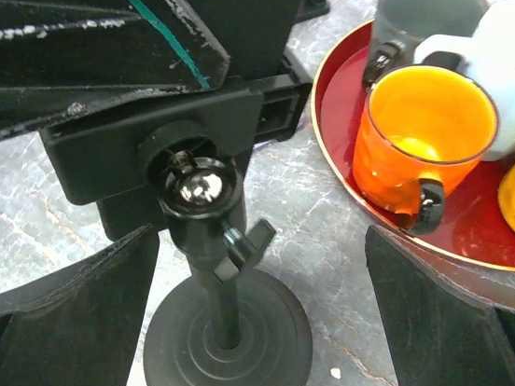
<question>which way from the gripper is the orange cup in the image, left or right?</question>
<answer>right</answer>
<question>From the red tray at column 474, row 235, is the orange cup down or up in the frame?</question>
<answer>up</answer>
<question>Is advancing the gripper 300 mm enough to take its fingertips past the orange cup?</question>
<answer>yes</answer>
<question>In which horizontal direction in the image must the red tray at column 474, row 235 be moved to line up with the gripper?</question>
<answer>left</answer>
